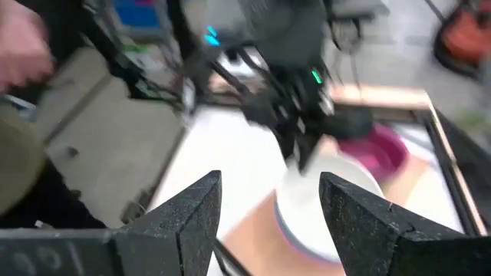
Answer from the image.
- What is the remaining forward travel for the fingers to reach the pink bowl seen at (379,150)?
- about 34.8 cm
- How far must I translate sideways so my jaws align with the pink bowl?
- 24.5 cm right
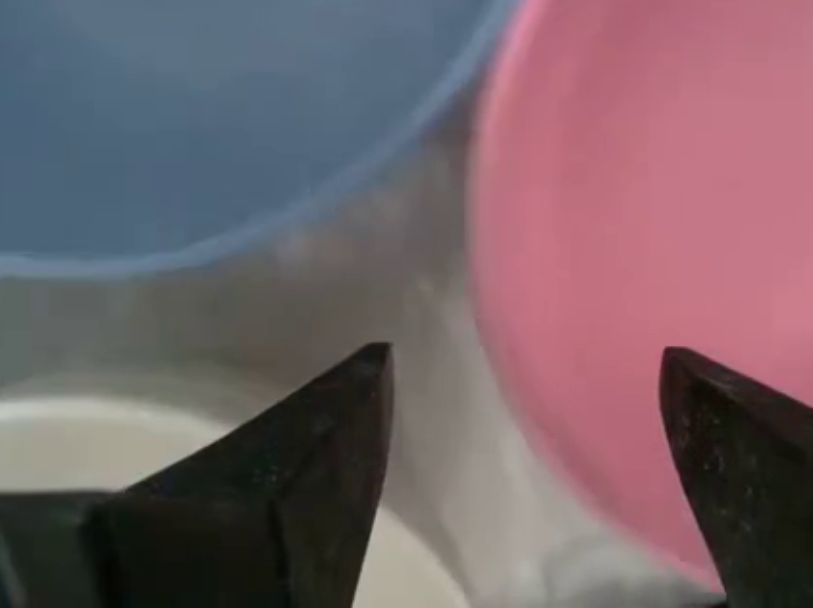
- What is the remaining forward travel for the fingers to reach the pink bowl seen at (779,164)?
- about 6.7 cm
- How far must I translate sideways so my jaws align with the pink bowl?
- 7.1 cm right
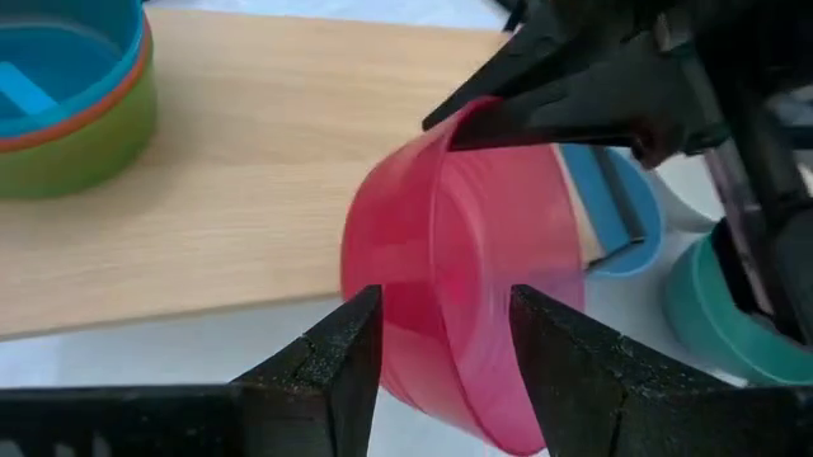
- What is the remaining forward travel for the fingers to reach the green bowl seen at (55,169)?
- about 7.3 cm
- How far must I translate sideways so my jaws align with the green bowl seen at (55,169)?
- 16.0 cm left
